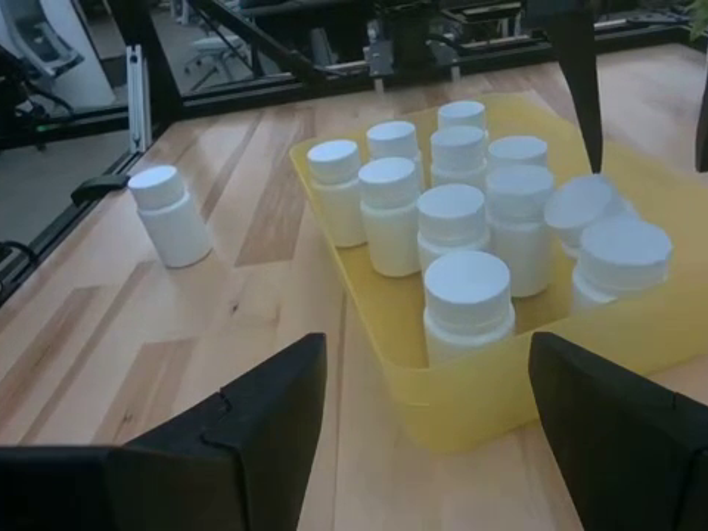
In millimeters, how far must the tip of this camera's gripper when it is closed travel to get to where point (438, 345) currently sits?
99

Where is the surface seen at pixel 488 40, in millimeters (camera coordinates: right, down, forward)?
(202, -336, 700)

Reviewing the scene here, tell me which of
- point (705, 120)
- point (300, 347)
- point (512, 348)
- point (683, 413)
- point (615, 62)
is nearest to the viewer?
point (683, 413)

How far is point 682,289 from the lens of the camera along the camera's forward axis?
0.183m

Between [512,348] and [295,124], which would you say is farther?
[295,124]

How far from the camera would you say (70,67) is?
12.015 ft

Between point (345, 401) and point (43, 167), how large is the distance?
2.041 feet

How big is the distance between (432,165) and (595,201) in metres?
0.129

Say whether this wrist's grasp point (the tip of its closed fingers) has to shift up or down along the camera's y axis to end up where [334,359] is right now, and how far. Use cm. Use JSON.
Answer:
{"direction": "down", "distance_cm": 3.5}

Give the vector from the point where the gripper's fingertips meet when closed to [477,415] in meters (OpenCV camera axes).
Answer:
(0.034, 0.044, 0.090)

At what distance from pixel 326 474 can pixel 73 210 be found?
17.32 inches

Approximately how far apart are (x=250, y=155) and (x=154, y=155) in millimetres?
148

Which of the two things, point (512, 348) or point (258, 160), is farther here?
point (258, 160)

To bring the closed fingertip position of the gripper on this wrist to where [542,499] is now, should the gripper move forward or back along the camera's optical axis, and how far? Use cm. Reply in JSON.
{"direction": "forward", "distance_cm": 8.2}

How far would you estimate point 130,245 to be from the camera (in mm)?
432

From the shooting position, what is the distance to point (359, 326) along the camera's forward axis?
29.3cm

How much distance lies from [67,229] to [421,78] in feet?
1.580

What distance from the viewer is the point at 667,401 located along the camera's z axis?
2.65 inches

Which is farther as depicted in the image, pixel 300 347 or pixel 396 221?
pixel 396 221

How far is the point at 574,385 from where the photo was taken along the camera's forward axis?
8.2cm

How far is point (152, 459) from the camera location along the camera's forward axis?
4.2 cm

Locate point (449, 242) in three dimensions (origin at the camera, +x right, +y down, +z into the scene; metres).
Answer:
(0.050, -0.012, 0.248)

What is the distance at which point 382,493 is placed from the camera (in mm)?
206

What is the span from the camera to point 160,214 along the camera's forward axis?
14.08 inches

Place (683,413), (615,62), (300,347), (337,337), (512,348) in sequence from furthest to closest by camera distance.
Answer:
(615,62) > (337,337) > (512,348) > (300,347) > (683,413)

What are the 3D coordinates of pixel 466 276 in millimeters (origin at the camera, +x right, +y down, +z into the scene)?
(48, 5, 198)

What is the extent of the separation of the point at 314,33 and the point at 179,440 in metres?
1.308
